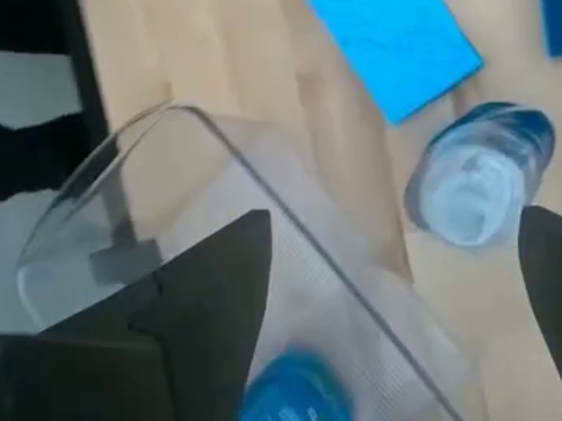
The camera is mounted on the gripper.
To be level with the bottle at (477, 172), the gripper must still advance 37 mm.
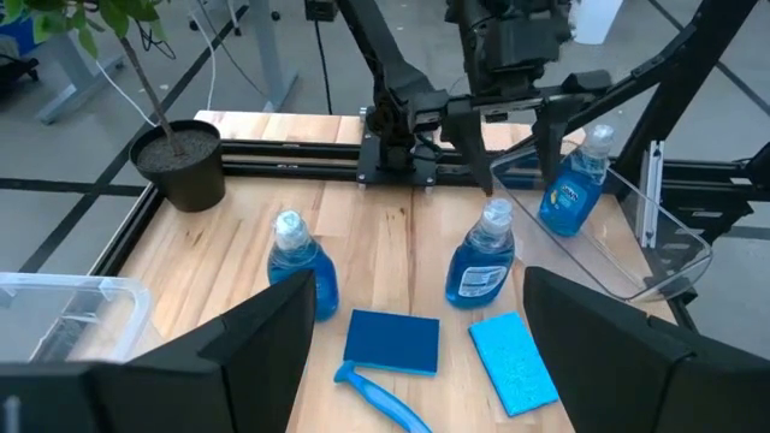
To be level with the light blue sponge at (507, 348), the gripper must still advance 267 mm.
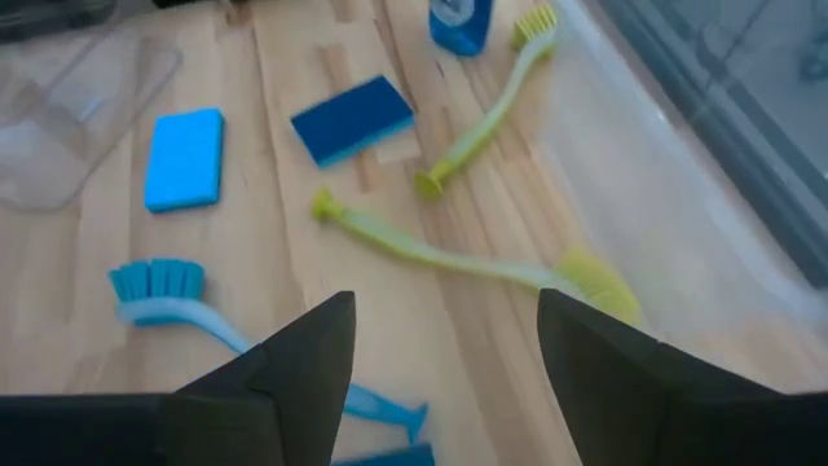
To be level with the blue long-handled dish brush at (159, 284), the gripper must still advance 187 mm.
